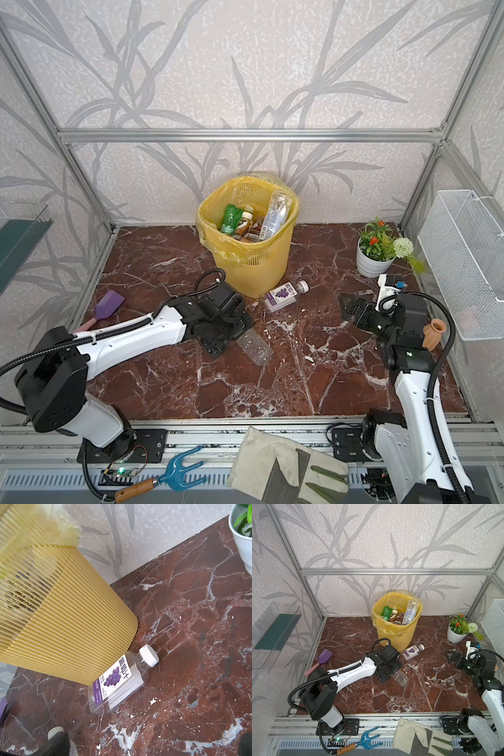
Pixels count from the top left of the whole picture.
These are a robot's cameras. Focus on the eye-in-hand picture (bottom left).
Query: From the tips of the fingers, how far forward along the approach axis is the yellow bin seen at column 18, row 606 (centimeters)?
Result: roughly 17.0 centimeters
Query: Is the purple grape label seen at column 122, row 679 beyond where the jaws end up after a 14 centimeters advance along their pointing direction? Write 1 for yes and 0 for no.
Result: 1
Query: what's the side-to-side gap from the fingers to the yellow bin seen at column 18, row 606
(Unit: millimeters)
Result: left by 178 millimeters
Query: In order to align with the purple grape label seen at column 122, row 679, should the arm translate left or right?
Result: left
